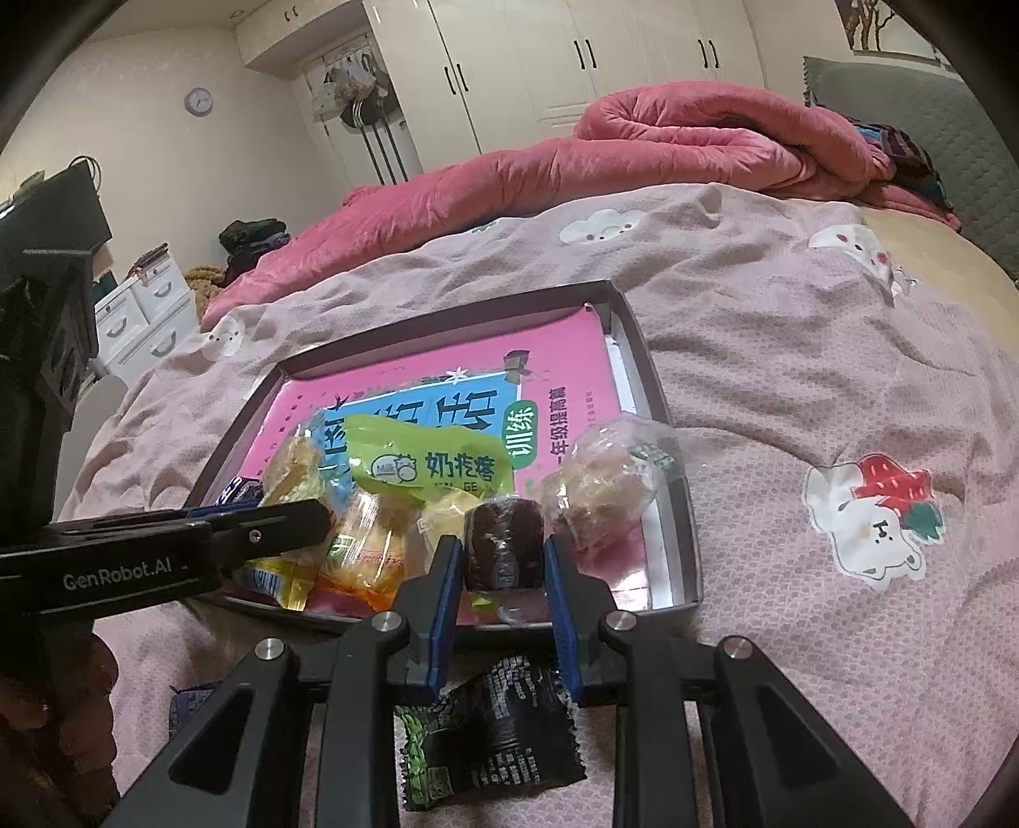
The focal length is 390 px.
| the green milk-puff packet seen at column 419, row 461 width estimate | 30 millimetres |
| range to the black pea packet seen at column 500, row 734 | 94 millimetres |
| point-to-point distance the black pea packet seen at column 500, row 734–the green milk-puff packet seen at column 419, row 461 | 104 millimetres |
